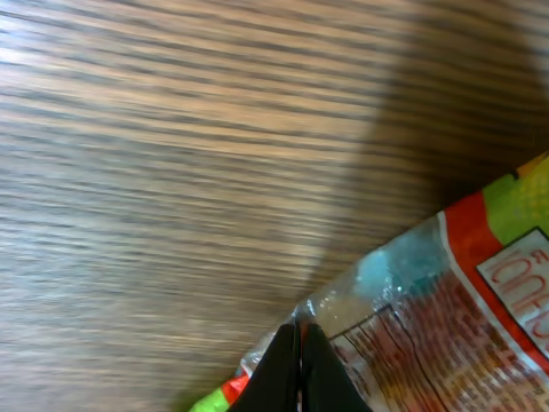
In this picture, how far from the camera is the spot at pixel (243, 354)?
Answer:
10.2 centimetres.
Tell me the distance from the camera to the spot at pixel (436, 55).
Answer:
7.5 centimetres.
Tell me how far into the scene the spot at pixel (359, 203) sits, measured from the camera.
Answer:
8.7 centimetres.
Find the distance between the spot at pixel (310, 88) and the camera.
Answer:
7.7 centimetres.
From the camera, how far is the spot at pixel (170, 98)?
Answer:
7.6 centimetres.
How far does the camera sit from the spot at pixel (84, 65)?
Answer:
7.2 centimetres.
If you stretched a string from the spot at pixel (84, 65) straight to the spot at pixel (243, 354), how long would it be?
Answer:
7.8 centimetres.
